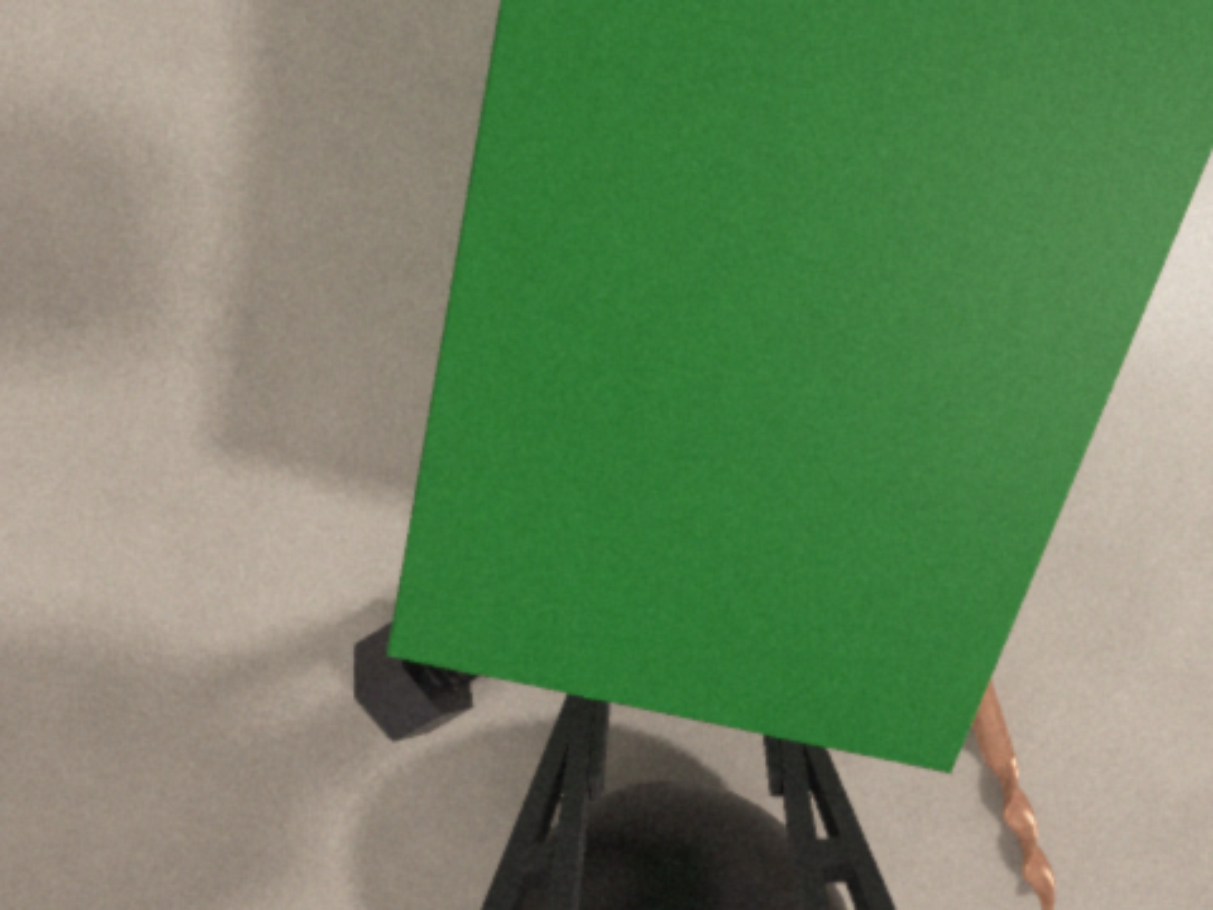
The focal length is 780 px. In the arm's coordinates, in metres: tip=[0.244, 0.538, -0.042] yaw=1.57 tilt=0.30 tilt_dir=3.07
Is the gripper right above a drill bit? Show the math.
Drill bit: pixel (1014, 797)
Going straight down, the gripper lands at: (679, 580)
Gap right in the image ≈ 0.066 m
Gap up in the image ≈ -0.047 m
Image right, in the arm's axes = (cos(yaw), sin(yaw)) = (cos(1.57), sin(1.57)) = (0.001, 1.000)
Image up, in the arm's axes = (-sin(yaw), cos(yaw)) = (-1.000, 0.001)
Move = gap right × image right + gap up × image up = 0.066 × (0.001, 1.000) + (-0.047) × (-1.000, 0.001) = (0.047, 0.066) m
New position = tip + move = (0.244, 0.538) + (0.047, 0.066) = (0.291, 0.604) m
Distance to move = √(0.047² + 0.066²) = 0.081 m
Lined up (within 0.02 m)? 0.081 ≥ 0.02, so no
